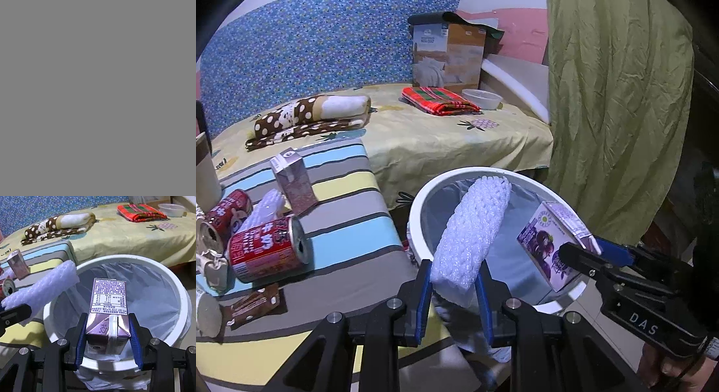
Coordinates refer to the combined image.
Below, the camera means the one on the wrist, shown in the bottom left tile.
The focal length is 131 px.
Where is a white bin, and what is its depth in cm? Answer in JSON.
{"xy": [182, 292], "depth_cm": 18.5}
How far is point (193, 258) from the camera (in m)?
0.605
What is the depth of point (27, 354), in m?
0.060
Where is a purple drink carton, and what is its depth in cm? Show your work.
Location: (109, 312)
Edge pixels: (88, 315), (128, 318)
Size in pixels = sqrt((128 - 88)^2 + (318 - 315)^2) = 40 px
Actual size ≈ 3.3 cm
Distance = focal length * actual size / size in pixels = 131 * 3.3 / 40 = 10.8 cm
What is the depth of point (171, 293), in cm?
21.3
